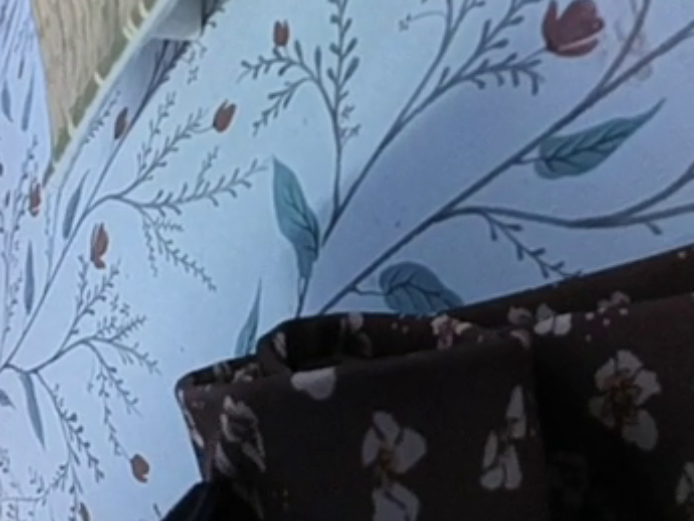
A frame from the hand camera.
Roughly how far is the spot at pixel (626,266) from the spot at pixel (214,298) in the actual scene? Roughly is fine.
4 inches
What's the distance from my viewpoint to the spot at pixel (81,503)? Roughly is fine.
9 inches
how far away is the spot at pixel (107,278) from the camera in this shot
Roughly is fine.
9 inches
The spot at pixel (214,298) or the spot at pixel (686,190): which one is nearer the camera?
the spot at pixel (686,190)
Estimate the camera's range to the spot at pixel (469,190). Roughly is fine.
5 inches
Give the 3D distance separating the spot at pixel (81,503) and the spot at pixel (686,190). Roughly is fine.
9 inches
